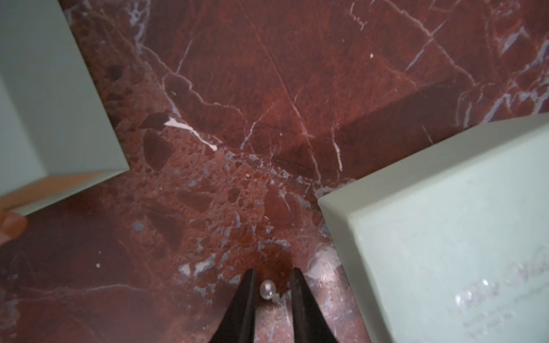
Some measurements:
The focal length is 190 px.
**Question:** Tell me the distance between the camera and the box @ [439, 226].
**Answer:** About 6.4 centimetres.

**Question:** how much left or right till im lined up with the box @ [439, 226]
**Answer:** 5.5 centimetres right.

